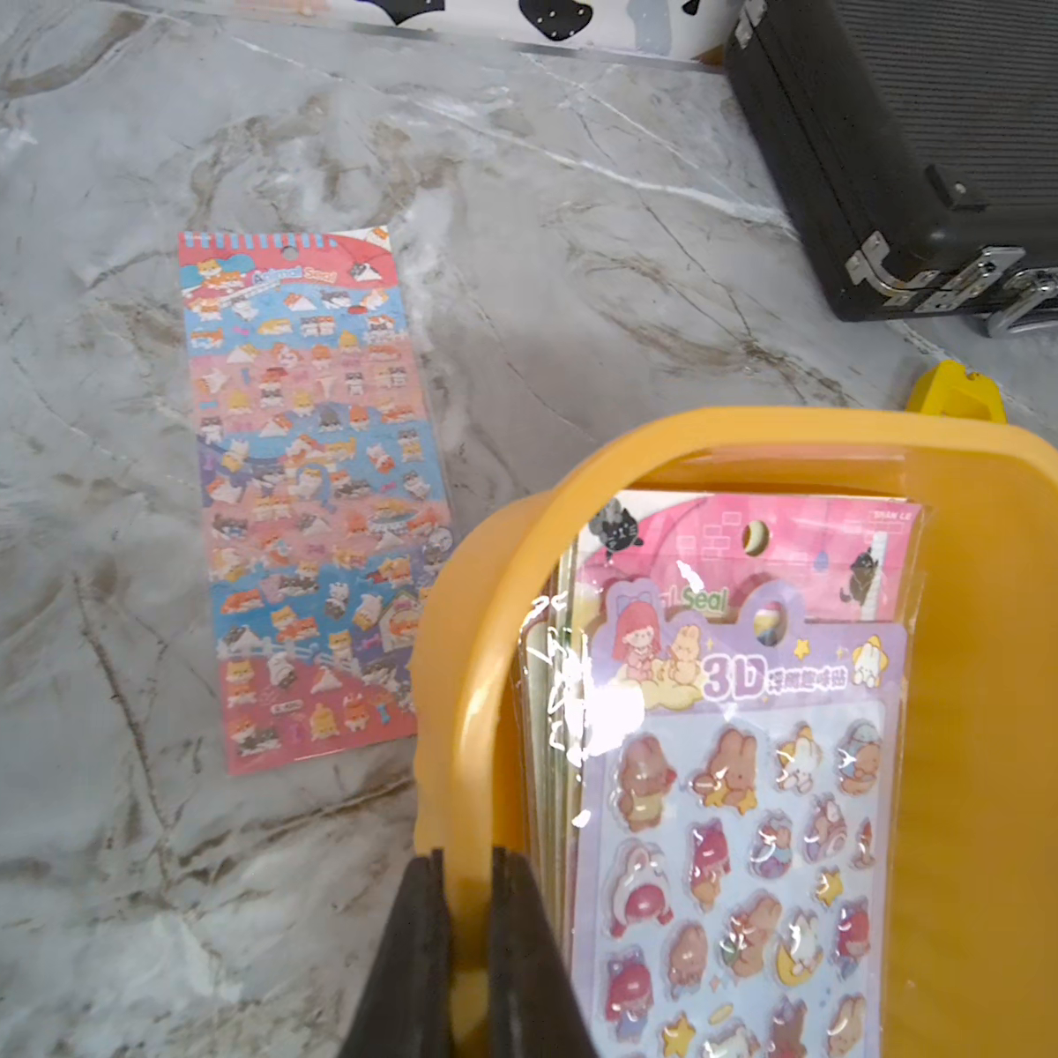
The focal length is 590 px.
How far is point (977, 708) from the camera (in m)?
0.145
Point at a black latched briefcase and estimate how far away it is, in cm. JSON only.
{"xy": [1008, 155], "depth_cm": 30.4}
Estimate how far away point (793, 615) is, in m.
0.129
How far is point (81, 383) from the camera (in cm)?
23.0
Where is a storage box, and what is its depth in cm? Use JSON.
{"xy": [1008, 642], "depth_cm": 13.9}
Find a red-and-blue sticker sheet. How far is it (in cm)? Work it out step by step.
Pixel: (311, 495)
Endpoints: (299, 235), (350, 749)
Apparent size = √((350 − 299)² + (749 − 235)²) = 517 px
Physical size ≈ 21.2 cm
Depth = focal length × physical size ÷ apparent size = 590 × 21.2 ÷ 517 = 24.2 cm
